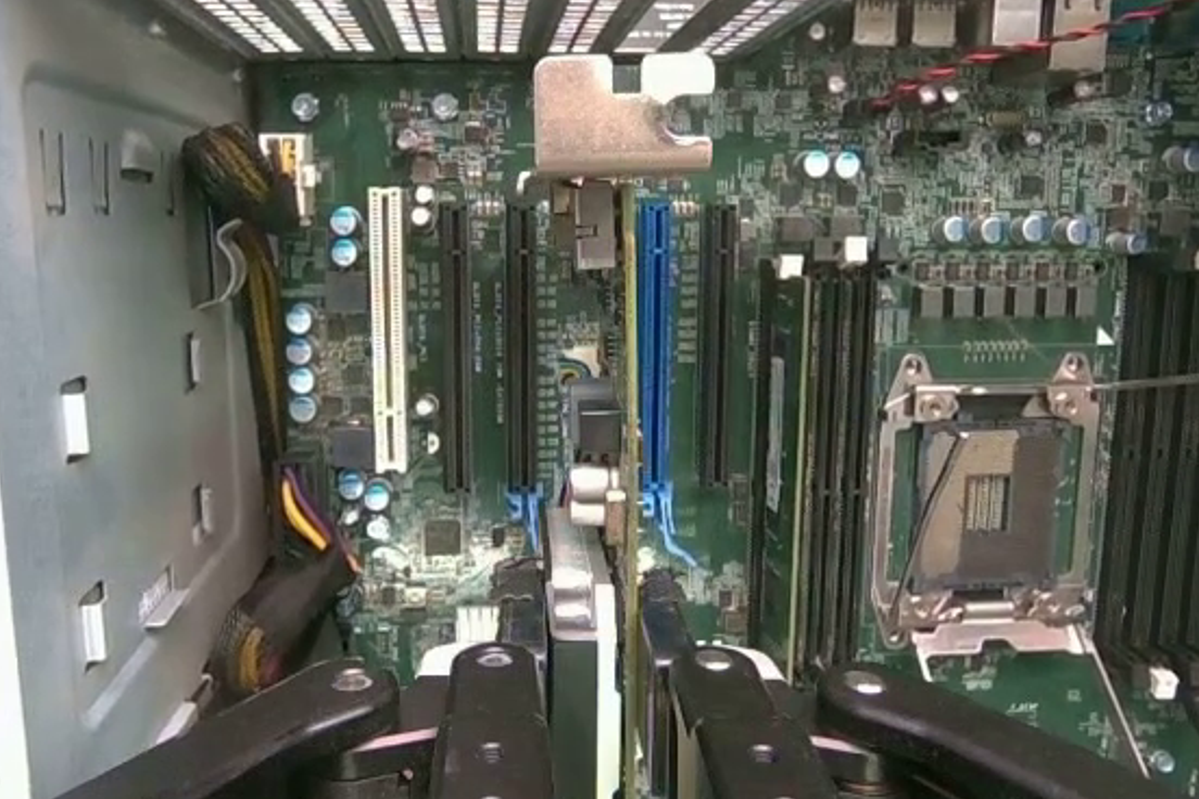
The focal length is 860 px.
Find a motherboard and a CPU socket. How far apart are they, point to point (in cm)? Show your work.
Motherboard: at (893, 318), depth ≈ 27.7 cm
CPU socket: at (985, 463), depth ≈ 28.4 cm
Difference in the image plane ≈ 5.9 cm
Depth difference = 28.4 - 27.7 = 0.7 cm
Distance = √(difference in the image plane² + depth difference²) = √(5.9² + 0.7²) = 5.9 cm
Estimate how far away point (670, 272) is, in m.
0.26
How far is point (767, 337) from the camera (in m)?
0.27
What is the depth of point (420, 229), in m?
0.26
